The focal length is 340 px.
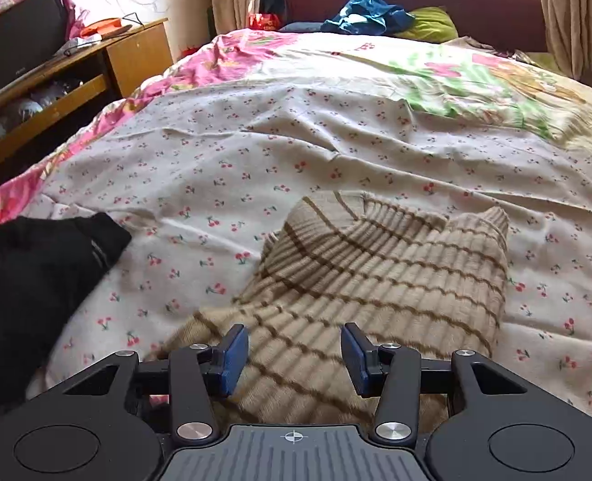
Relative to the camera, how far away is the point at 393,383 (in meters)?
0.072

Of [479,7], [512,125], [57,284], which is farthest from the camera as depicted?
[479,7]

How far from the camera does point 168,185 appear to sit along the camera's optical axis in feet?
1.238

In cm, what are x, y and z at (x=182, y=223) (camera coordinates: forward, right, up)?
(35.0, -12.2, 1.8)

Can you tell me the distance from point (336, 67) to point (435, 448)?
76.8cm

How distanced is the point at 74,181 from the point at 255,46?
30.51 inches

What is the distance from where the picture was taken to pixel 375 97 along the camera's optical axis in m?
0.513

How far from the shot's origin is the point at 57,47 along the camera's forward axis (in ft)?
3.474

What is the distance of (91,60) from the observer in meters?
1.032

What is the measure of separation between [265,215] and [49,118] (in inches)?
42.58

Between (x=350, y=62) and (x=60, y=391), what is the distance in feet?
2.723

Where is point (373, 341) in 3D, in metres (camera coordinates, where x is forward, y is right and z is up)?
(0.192, 0.046, -0.060)

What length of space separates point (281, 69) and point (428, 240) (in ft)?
1.986

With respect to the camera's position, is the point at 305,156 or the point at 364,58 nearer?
the point at 305,156

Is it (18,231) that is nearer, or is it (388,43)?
(18,231)

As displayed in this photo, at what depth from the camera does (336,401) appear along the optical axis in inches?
6.71

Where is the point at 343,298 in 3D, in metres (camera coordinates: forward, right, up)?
(0.223, 0.031, -0.038)

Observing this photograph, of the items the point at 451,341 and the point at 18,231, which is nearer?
the point at 451,341

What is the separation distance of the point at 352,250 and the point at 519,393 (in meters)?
0.196

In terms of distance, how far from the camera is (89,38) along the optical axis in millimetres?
1037

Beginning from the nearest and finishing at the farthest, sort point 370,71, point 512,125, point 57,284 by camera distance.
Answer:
point 57,284 < point 512,125 < point 370,71

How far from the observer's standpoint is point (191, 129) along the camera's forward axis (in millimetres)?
509

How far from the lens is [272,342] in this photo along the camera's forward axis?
0.206 metres
